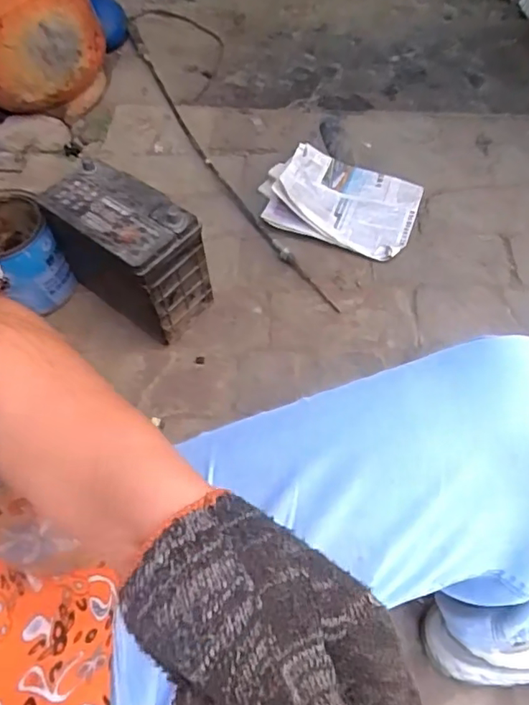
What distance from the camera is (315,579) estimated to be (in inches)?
7.30

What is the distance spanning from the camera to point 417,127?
111.1 centimetres

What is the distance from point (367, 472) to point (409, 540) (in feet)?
0.15

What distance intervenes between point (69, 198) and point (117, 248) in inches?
5.45

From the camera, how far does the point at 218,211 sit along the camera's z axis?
1065 millimetres

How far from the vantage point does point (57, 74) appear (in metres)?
1.13

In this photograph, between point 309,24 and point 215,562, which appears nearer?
point 215,562

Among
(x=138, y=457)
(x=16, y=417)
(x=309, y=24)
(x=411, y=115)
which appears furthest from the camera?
(x=309, y=24)

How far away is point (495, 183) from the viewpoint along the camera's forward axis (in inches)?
40.17

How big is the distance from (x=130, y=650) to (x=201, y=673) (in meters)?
0.25

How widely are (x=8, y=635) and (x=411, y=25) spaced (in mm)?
1398

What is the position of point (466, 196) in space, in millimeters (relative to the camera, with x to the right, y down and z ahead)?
(384, -297, 1020)

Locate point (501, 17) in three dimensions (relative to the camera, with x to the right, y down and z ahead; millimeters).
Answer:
(532, -753, 1182)

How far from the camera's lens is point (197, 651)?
6.73 inches

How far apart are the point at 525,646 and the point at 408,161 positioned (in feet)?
2.85

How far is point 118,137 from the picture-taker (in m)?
1.24

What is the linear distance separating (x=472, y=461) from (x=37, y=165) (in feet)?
3.87

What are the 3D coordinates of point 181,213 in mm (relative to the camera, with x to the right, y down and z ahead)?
(-118, -200, 775)

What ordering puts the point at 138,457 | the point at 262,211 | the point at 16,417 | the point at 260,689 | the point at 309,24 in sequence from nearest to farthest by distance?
the point at 260,689, the point at 138,457, the point at 16,417, the point at 262,211, the point at 309,24

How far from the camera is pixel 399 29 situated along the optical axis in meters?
1.25

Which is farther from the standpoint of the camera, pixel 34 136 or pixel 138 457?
pixel 34 136

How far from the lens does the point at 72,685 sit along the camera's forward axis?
31.9cm

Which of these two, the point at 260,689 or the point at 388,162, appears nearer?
the point at 260,689
